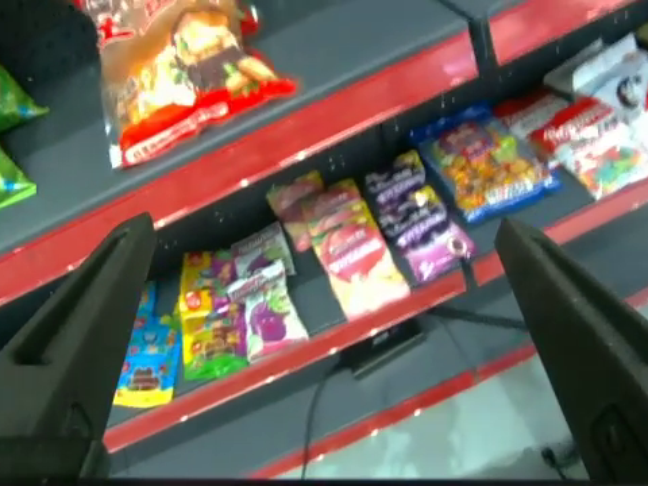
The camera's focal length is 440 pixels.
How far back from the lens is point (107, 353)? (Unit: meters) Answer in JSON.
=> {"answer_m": 0.091}
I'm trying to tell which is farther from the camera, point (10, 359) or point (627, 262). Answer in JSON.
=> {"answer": "point (627, 262)"}
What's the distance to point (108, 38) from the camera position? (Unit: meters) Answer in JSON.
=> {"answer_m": 0.413}
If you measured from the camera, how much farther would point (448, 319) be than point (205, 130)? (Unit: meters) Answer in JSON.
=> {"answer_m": 0.691}
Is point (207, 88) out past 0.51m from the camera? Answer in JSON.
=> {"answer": false}
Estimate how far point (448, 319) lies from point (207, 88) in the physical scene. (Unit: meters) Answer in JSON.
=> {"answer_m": 0.872}
